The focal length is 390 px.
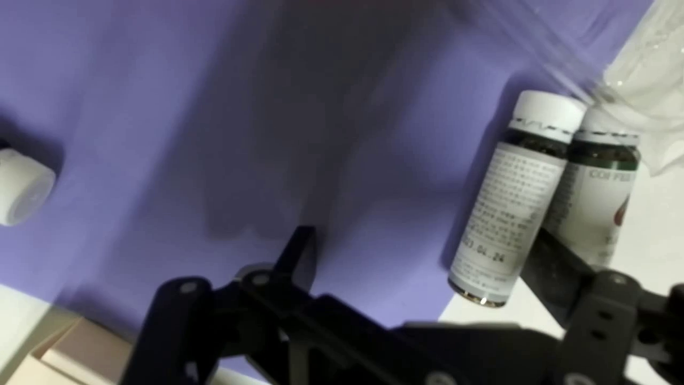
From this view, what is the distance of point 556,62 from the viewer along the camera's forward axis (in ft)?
0.49

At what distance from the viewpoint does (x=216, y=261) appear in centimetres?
15.5

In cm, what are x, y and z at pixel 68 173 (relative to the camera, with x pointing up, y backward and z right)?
(0.8, -14.1, -9.9)

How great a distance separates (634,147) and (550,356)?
101mm

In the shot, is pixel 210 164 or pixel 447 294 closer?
pixel 210 164

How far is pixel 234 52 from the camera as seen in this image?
13.7 cm

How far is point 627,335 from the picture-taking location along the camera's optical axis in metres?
0.09

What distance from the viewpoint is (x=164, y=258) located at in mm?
153

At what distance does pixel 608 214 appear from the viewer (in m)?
0.14

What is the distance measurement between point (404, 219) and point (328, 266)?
36mm

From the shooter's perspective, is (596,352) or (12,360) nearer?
(596,352)

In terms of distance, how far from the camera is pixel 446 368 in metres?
0.07

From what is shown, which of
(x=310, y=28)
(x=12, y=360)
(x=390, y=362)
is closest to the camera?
(x=390, y=362)

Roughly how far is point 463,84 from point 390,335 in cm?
10.2

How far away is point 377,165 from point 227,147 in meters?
0.06

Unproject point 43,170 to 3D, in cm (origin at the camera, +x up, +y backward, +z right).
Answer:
(0.8, -12.7, -9.7)

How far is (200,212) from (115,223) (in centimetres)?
3.1

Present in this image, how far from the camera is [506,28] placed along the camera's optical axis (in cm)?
14.4

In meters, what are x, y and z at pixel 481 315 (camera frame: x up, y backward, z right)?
(-0.054, -0.176, 0.062)

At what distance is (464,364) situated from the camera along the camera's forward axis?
3.29 inches

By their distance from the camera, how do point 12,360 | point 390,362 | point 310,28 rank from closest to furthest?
point 390,362, point 310,28, point 12,360

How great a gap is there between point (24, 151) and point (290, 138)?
92mm

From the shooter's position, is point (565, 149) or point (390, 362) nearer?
point (390, 362)
